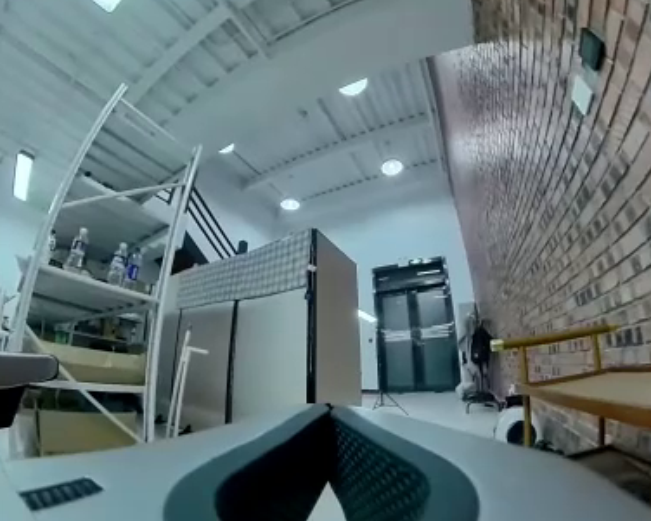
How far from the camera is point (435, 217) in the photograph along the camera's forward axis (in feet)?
19.402

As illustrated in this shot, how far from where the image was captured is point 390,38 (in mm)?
1307

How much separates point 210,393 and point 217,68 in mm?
2768

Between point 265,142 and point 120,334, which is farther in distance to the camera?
point 265,142

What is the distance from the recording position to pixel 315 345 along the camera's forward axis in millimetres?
1746

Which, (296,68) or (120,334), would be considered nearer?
(296,68)

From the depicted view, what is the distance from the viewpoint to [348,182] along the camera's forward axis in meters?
7.081

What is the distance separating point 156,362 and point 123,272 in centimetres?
44.1

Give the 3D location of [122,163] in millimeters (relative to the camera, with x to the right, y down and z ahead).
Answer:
(-1265, -613, 1352)

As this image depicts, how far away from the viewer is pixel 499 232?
2.036m

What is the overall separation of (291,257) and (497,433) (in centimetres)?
188.7

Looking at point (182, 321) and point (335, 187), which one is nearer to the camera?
point (182, 321)

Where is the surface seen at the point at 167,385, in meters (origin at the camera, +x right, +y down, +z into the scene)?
(-1.739, 1.341, 2.432)

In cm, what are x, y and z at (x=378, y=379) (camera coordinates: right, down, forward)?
(114.7, 261.5, 530.3)

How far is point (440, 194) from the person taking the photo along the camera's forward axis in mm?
6034

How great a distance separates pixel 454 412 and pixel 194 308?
11.194ft

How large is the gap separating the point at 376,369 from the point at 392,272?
227.2 cm

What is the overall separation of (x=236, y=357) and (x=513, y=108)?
8.445ft

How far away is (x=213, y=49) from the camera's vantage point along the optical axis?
1.594 metres

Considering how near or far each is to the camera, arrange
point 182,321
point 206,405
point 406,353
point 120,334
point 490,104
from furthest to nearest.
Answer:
point 406,353, point 120,334, point 182,321, point 206,405, point 490,104

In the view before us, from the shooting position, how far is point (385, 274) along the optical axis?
20.097 ft

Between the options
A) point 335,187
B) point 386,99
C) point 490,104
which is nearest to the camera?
point 490,104

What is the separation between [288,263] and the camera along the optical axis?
2072 mm
